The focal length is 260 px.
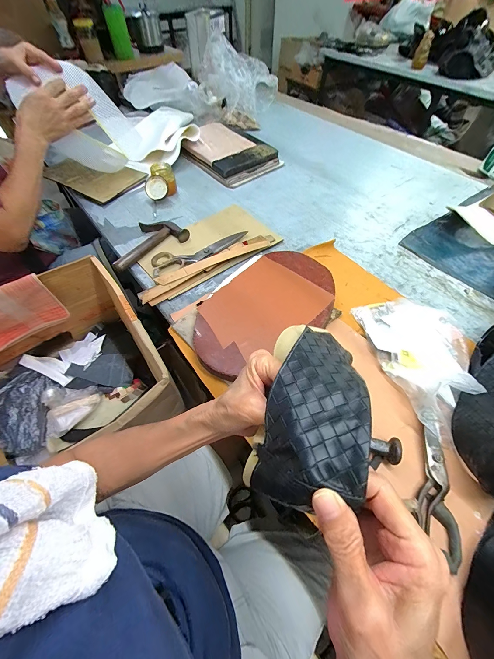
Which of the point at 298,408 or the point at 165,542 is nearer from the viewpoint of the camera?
the point at 298,408

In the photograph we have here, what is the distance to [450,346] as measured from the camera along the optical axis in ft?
1.40

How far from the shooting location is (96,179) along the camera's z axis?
28.72 inches

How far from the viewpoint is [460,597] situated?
27.8 cm

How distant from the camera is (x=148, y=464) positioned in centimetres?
27.5

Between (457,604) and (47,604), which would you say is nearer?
(47,604)

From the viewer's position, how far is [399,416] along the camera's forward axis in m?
0.39

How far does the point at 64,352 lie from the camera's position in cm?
64.1

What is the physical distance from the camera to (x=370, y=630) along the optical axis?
12.0 centimetres

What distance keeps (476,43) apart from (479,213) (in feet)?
4.83

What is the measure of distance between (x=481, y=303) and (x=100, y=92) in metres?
1.02

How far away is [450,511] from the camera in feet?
1.03

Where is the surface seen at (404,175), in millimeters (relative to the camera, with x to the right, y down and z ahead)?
(477, -466, 792)

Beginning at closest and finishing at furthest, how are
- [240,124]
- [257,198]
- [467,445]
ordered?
[467,445] < [257,198] < [240,124]

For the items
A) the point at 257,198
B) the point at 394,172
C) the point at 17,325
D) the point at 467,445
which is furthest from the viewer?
the point at 394,172

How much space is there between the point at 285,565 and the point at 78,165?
42.34 inches

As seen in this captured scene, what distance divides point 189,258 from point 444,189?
741 millimetres

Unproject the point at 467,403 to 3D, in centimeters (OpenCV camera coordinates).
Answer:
(31.4, 10.5, 37.2)

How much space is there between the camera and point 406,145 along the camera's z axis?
60.62 inches

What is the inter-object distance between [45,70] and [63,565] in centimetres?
94.1

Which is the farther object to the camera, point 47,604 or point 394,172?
point 394,172

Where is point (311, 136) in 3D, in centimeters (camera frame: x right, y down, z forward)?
(23.2, -68.7, 93.5)
